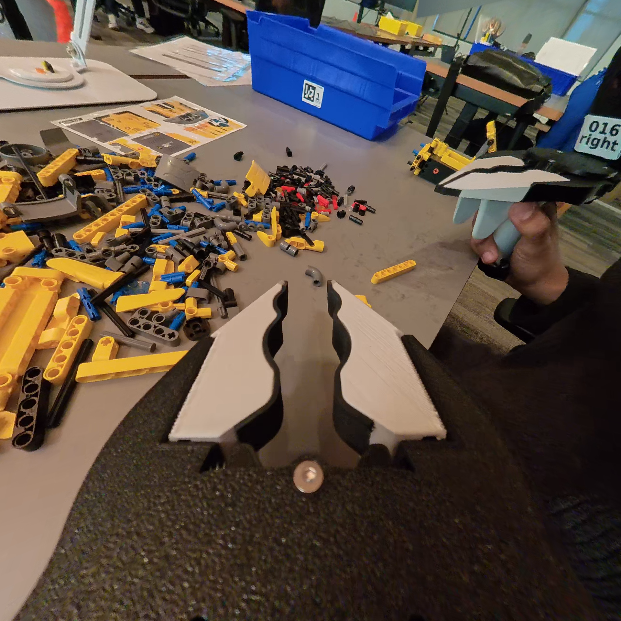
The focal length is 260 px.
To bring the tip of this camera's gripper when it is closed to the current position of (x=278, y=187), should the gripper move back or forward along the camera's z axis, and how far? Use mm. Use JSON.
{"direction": "forward", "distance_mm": 144}

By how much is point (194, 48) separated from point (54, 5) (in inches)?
83.09

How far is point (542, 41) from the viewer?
4441mm

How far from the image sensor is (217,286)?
19.7cm

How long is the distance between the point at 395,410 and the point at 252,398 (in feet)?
0.127

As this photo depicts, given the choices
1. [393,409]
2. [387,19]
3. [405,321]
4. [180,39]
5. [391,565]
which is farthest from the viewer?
[387,19]

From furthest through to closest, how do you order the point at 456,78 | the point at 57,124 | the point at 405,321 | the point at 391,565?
the point at 456,78, the point at 57,124, the point at 405,321, the point at 391,565

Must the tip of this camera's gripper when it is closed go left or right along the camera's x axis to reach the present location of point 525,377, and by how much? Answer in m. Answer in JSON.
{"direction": "right", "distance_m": 0.173}

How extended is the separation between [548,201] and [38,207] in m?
0.397

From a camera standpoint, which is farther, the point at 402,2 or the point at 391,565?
the point at 402,2

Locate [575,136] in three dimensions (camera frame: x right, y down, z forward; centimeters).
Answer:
(133.8, -87.8, 131.3)

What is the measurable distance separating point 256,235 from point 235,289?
0.230 ft

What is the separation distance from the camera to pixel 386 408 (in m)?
0.070

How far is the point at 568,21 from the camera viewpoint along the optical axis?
417.9cm

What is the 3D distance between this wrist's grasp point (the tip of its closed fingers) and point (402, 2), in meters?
6.451

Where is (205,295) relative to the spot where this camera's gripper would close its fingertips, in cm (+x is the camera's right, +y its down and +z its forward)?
(-7.2, 0.4, 2.7)

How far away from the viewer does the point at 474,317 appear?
4.404ft

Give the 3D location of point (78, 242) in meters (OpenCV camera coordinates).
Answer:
(-0.167, -0.049, 0.187)

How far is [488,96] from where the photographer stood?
4.079 feet

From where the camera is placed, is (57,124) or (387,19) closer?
(57,124)

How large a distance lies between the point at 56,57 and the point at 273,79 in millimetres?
325

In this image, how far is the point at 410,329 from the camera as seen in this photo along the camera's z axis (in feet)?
0.688

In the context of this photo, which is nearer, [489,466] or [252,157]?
[489,466]

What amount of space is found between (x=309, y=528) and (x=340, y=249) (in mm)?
233

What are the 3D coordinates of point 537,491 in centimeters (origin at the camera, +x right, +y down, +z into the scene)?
(12.5, 10.0, 14.4)

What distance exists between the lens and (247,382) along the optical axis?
0.077m

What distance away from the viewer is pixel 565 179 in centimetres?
21.3
